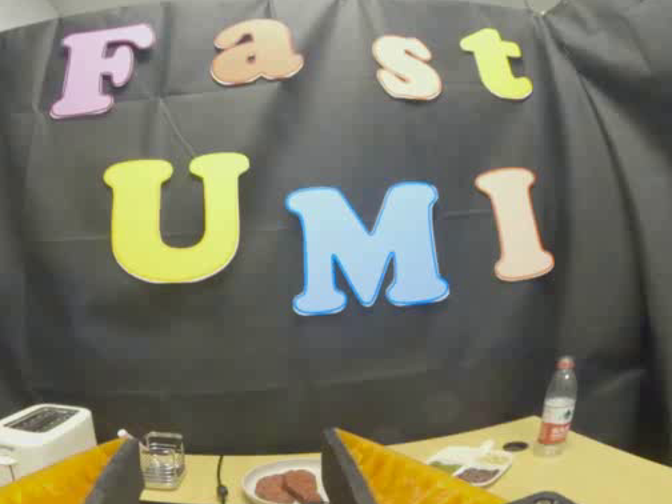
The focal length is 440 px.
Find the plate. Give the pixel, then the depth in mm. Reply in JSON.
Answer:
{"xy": [255, 490], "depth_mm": 652}

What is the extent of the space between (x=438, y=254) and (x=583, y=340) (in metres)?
0.488

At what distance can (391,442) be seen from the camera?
3.073 feet

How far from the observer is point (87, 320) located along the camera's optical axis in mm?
853

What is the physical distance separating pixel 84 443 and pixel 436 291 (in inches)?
33.48

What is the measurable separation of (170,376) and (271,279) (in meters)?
0.347

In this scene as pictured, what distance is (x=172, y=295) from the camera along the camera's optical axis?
2.971 ft

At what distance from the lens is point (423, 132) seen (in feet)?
3.544

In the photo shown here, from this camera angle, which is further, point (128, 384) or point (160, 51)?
point (160, 51)

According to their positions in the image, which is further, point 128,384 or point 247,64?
point 247,64

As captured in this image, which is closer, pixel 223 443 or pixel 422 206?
pixel 223 443

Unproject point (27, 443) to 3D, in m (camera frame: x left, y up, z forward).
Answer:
(0.441, -0.349, 0.461)

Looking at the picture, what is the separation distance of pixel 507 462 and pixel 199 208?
91.7 cm

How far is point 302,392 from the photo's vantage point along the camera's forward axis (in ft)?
3.053

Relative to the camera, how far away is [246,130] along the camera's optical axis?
1.010 m

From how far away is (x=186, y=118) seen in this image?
993 millimetres

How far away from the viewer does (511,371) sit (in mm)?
992

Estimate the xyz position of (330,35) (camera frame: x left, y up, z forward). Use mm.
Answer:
(-16, 717, 1111)
